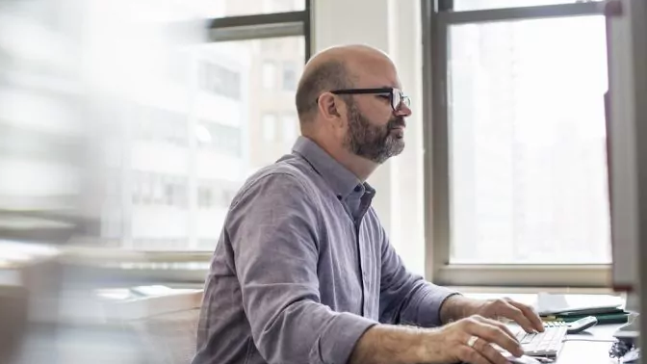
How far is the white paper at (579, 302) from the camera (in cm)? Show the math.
Edges: (534, 303), (624, 306)
Real size ~ 22.4 cm
Size in pixels = sqrt((624 - 534)**2 + (306 - 303)**2) = 90 px
Focal length ~ 780 px
Depth = focal length * real size / size in pixels = 780 * 22.4 / 90 = 194.1 cm
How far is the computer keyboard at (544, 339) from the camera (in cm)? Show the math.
Edges: (515, 336), (565, 338)
Real size ~ 8.4 cm
Size in pixels = sqrt((565 - 515)**2 + (338 - 336)**2) = 50 px
Depth = focal length * real size / size in pixels = 780 * 8.4 / 50 = 131.0 cm
